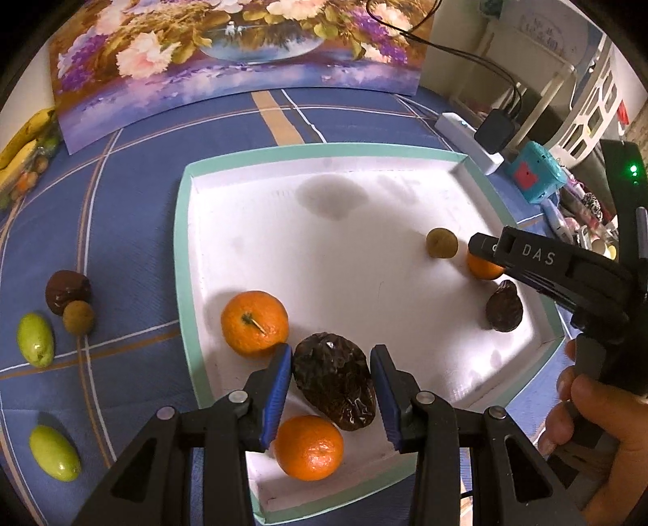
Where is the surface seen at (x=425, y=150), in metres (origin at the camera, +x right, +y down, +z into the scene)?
(0.098, -0.135, 0.212)

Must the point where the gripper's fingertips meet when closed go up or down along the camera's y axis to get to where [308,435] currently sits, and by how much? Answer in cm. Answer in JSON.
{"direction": "down", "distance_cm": 3.6}

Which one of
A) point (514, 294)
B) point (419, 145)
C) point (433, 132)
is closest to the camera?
point (514, 294)

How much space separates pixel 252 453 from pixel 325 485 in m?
0.046

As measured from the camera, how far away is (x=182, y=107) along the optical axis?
8.81 inches

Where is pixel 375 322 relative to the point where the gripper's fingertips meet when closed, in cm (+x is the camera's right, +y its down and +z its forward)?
(3.1, -1.0, 2.8)

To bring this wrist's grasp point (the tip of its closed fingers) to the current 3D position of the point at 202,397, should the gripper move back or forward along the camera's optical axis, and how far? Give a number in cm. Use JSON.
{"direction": "back", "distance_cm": 3.2}

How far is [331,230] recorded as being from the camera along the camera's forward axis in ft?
0.589

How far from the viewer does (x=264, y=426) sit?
0.220 ft

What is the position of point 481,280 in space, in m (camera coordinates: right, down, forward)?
(0.138, -0.004, 0.193)

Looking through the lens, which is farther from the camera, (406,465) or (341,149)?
(341,149)

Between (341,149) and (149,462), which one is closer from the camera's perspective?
(149,462)

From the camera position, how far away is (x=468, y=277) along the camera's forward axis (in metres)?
0.190

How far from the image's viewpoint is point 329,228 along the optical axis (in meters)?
0.180

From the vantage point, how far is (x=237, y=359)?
0.132 metres

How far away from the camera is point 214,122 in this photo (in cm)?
21.2

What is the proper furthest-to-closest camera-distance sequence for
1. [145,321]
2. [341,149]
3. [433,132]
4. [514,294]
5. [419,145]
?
[433,132], [419,145], [341,149], [514,294], [145,321]

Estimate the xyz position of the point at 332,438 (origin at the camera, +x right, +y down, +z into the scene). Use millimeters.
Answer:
(2, 74, 102)

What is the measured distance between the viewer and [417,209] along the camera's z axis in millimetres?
209

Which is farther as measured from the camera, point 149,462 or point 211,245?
point 211,245

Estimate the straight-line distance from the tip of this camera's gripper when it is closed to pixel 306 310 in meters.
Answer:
0.031

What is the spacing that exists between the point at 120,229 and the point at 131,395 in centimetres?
13.0

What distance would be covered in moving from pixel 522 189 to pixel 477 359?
0.313 m

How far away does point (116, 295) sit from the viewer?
0.129 m

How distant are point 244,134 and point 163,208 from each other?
113mm

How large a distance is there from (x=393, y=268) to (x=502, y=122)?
278 mm

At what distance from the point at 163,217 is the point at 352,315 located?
16.2 cm
